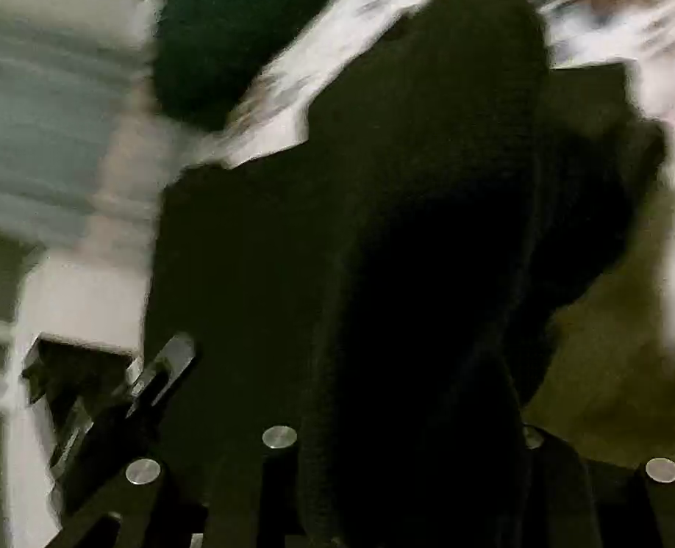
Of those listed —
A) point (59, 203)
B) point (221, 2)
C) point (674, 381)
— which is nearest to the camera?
point (674, 381)

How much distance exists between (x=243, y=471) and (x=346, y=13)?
734 mm

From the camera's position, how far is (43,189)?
141.1 cm

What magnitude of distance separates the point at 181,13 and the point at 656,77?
3.369 feet

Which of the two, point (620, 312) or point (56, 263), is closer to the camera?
point (620, 312)

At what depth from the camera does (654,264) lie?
0.623ft

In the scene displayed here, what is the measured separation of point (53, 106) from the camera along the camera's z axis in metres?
1.484

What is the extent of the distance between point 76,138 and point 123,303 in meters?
0.667

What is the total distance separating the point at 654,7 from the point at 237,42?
2.891ft

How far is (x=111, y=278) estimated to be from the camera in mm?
1573

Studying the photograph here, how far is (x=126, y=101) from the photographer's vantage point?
1.649 metres

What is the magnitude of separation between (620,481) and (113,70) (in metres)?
2.083

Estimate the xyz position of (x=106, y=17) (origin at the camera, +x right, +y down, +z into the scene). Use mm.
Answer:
(-997, -1008, 1469)

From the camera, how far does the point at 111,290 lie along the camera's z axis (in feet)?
5.136

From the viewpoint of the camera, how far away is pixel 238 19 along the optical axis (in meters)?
0.839

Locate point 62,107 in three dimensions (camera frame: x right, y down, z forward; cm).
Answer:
(-114.4, -63.3, 150.6)

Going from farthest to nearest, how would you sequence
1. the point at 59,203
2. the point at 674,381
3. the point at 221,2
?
1. the point at 59,203
2. the point at 221,2
3. the point at 674,381

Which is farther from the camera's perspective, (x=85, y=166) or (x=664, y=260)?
(x=85, y=166)

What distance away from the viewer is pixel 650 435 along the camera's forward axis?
0.558 ft

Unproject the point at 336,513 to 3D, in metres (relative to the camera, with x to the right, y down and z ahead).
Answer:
(-0.001, 0.043, 0.074)

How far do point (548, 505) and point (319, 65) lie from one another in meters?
0.734

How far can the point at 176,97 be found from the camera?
1072mm
